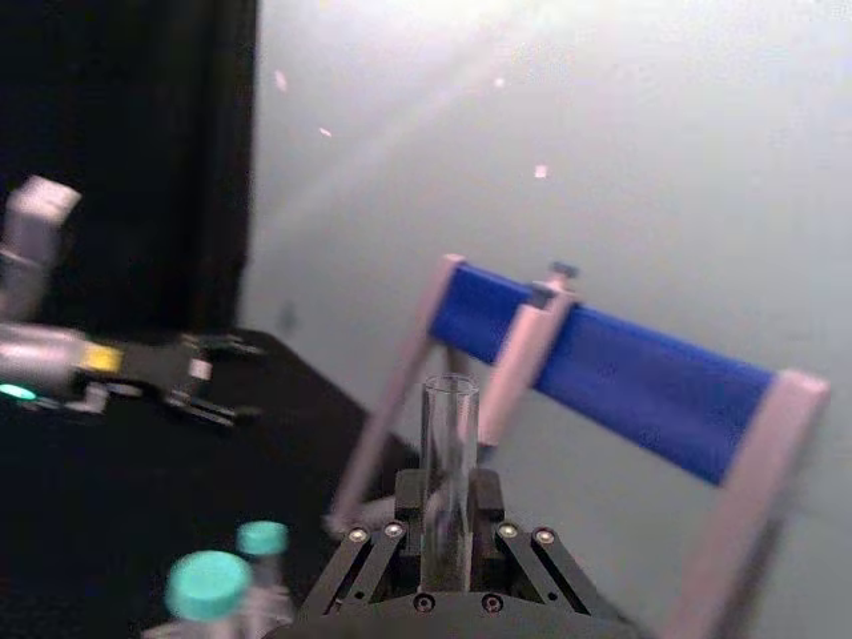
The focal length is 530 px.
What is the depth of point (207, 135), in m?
0.963
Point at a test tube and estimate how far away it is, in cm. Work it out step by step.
Position in the image: (442, 549)
Edge pixels: (423, 482), (468, 483)
Size in pixels = sqrt((468 - 423)**2 + (483 - 482)**2) = 45 px
Physical size ~ 1.3 cm
Distance = focal length * physical size / size in pixels = 530 * 1.3 / 45 = 15.3 cm
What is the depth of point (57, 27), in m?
0.779
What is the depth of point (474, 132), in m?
0.581
